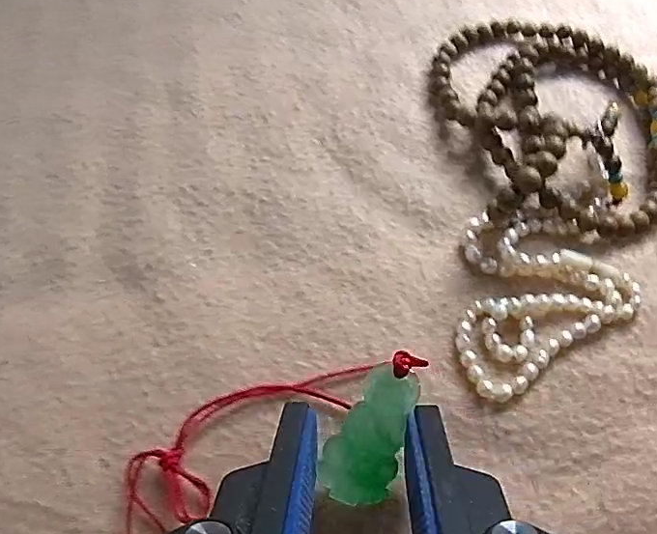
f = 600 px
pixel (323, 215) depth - 6.5 inches
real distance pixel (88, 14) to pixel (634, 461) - 9.6 inches
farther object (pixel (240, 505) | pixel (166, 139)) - pixel (166, 139)
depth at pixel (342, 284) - 6.0 inches
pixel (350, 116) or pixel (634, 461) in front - pixel (634, 461)
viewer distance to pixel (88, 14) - 8.3 inches
